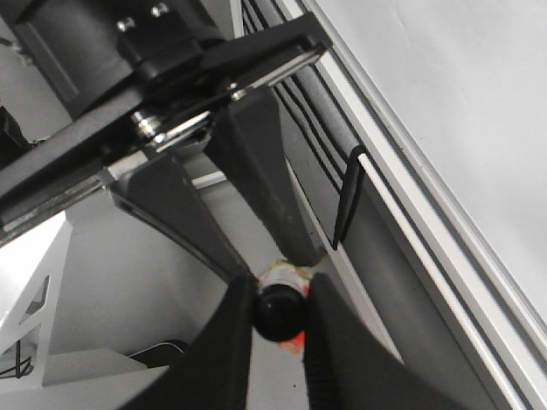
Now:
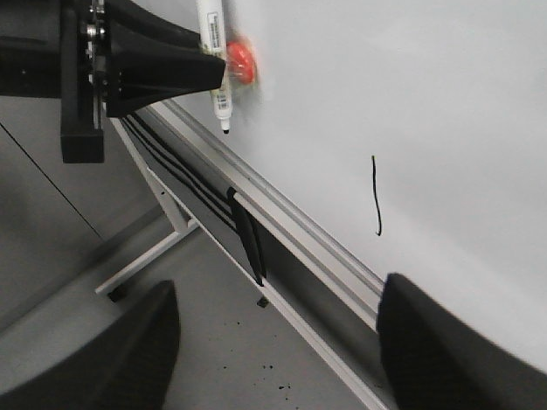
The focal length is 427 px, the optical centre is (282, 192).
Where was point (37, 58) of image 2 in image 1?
moved
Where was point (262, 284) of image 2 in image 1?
[336, 248]
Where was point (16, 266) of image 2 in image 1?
hidden
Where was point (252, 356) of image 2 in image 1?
hidden
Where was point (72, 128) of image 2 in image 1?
moved
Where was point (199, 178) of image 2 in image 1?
[322, 123]
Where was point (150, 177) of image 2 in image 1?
hidden
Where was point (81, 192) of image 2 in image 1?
hidden
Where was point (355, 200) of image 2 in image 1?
out of view
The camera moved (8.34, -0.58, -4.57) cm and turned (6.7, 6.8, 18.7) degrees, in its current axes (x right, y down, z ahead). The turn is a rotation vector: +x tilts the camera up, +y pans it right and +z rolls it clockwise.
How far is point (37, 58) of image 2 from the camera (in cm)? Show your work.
Same point in image 1: it moved, so can't triangulate
Estimated depth ~ 21.9 cm
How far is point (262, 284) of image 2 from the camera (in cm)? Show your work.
Same point in image 1: (336, 248)
Lens distortion: small
With the camera's turn undone = (336, 248) rotated by (-6.7, -6.8, -18.7) degrees = (310, 286)
Shift in x = 310 - 262 = 48 px
Pixels from centre = 310 - 282 = 28 px
Depth = (focal length * move right - pixels from centre * move ahead) / shift = (427 * 8.34 - 28 * (-4.57)) / 48 = (3561.18 - (-127.96)) / 48 = 3689.14 / 48 = 76.9 cm
